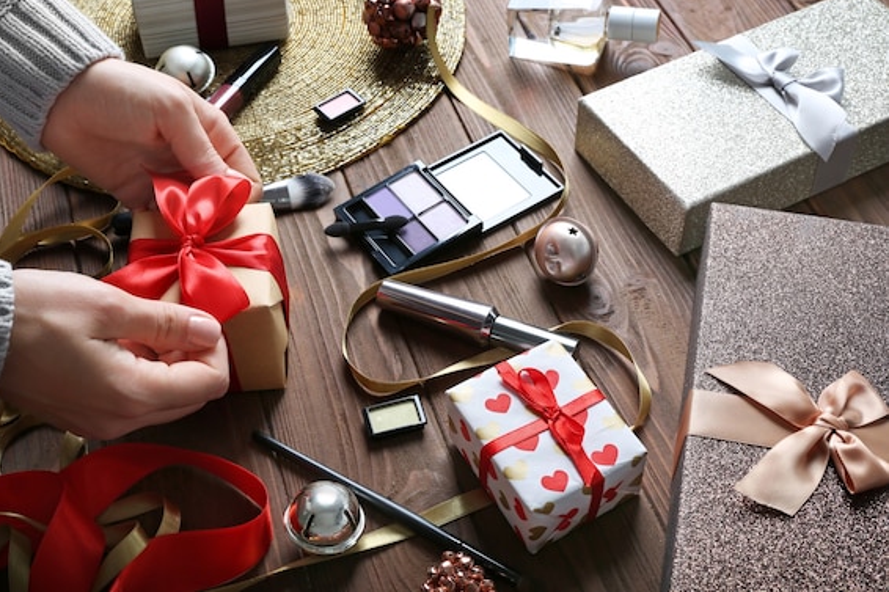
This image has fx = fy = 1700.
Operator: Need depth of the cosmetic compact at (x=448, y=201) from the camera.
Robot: 37.1 inches or so.
